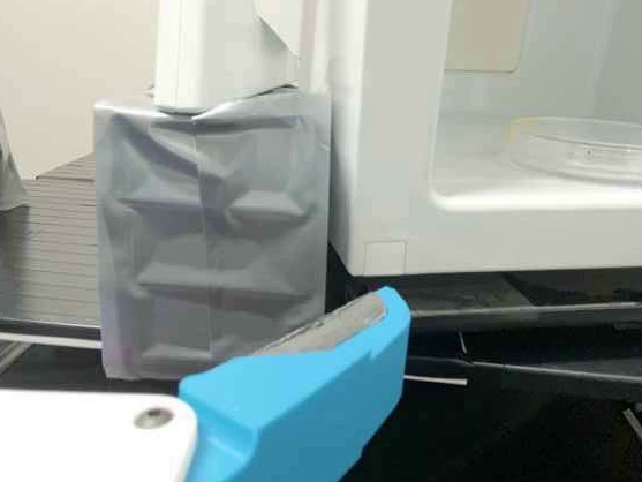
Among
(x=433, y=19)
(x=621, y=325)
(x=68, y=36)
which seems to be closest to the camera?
(x=433, y=19)

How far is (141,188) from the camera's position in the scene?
20.7 centimetres

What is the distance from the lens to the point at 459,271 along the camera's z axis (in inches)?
9.45

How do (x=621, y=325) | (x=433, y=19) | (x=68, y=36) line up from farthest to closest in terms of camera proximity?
(x=68, y=36) → (x=621, y=325) → (x=433, y=19)

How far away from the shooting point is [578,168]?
27.7 cm

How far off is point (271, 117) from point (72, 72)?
0.842 metres

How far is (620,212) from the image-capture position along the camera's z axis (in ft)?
0.804

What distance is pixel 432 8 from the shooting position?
7.90 inches

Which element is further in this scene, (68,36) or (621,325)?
(68,36)

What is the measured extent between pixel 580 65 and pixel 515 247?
1.054ft

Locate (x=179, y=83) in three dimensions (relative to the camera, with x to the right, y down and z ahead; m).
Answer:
(-0.054, -0.060, 0.196)

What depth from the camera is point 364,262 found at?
0.756ft

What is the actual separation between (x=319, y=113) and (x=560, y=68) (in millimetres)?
359

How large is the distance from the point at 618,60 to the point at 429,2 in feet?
1.159

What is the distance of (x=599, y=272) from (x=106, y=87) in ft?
2.854

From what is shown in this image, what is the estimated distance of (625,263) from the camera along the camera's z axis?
251 mm

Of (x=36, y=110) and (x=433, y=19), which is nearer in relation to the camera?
(x=433, y=19)

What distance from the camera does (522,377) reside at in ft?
0.740

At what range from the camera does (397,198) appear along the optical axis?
0.224 m

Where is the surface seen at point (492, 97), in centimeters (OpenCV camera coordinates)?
(15.7, -13.2, 47.8)

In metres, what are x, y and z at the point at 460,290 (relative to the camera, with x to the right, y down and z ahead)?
(0.066, 0.023, 0.245)

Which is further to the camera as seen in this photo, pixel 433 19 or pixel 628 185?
pixel 628 185

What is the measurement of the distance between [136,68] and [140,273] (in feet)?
2.542
